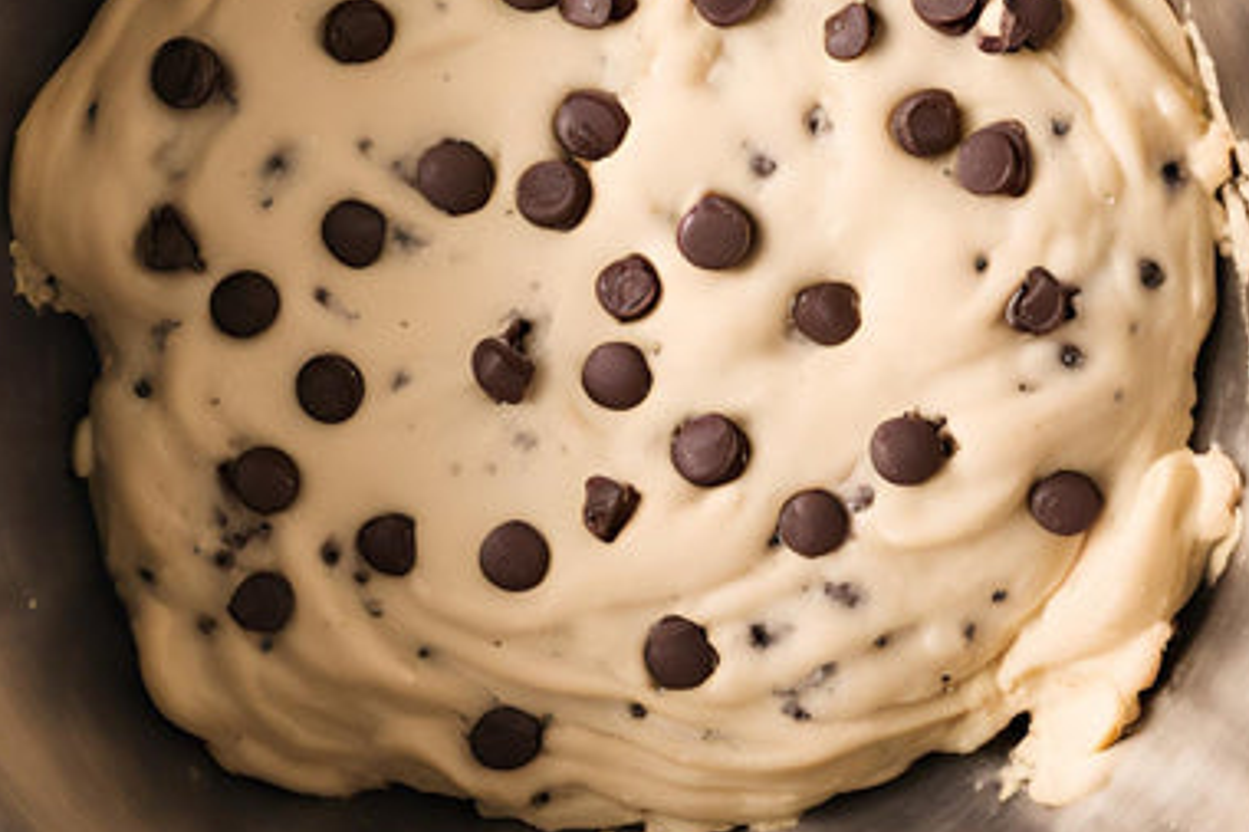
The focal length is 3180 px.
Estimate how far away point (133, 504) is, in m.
0.44
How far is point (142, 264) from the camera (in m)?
0.43
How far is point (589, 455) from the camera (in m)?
0.43
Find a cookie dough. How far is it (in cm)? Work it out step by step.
Pixel: (636, 277)
Endpoints: (34, 120), (1237, 475)
Size in pixels = √((1237 − 34)² + (475 − 120)²) = 1254 px
Real size ≈ 17.0 cm
Distance = focal length × real size ÷ size in pixels = 3180 × 17.0 ÷ 1254 = 43.1 cm
